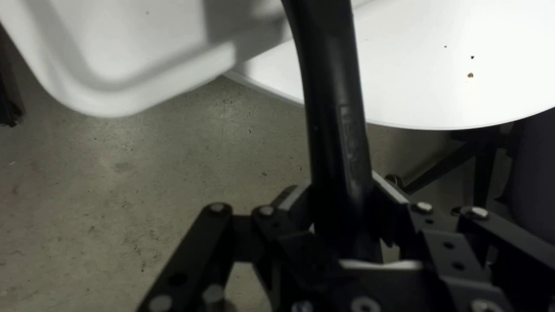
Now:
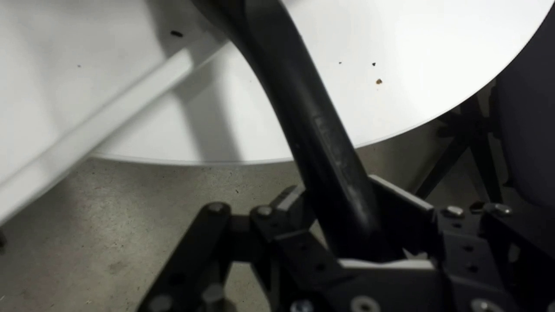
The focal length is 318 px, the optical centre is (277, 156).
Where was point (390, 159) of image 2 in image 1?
[398, 144]
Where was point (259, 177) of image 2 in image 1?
[274, 124]
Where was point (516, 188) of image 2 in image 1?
[507, 205]
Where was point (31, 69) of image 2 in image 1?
out of view
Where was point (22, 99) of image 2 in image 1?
out of view
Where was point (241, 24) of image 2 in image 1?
moved
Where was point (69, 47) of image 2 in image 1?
out of view
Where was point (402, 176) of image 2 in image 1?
[403, 164]
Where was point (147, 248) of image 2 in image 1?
[154, 158]
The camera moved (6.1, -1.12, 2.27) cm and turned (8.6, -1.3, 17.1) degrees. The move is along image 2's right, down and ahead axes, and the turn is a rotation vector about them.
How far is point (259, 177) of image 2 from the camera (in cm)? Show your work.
In image 1: (274, 124)
Lens distortion: small
With the camera's turn undone = (274, 124) rotated by (-8.6, 1.3, -17.1) degrees = (279, 172)
Parallax in x = 279 − 259 = 20 px
Pixels from centre = 279 − 277 = 2 px
Depth = (focal length × move right − pixels from centre × move ahead) ÷ parallax = (318 × 6.1 − 2 × 2.27) ÷ 20 = (1939.8 − 4.54) ÷ 20 = 1935.26 ÷ 20 = 96.8 cm
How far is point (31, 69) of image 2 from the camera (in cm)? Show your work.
In image 1: out of view, so can't triangulate
Depth by eye ≈ 16.6 cm
